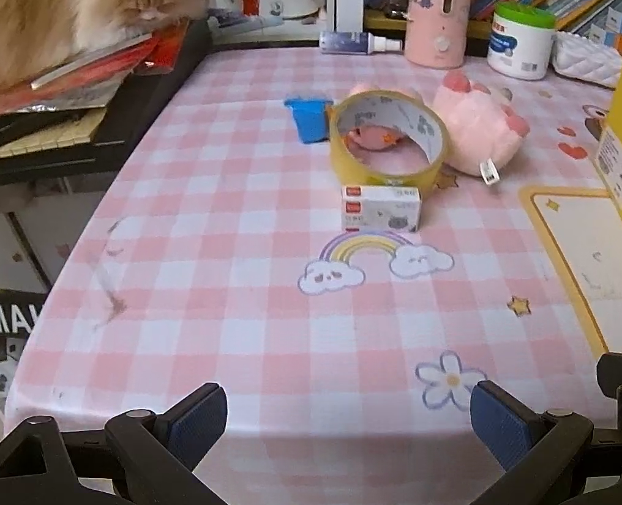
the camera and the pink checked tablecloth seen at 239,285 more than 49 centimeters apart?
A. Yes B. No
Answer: B
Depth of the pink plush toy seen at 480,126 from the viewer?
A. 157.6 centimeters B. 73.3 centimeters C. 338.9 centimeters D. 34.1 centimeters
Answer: D
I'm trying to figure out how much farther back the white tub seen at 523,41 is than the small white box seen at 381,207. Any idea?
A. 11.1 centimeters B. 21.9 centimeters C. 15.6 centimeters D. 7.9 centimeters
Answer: B
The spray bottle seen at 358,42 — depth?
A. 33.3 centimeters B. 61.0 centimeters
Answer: B
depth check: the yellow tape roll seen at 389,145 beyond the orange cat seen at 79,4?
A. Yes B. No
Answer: B
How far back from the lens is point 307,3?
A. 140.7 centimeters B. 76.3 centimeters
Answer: B
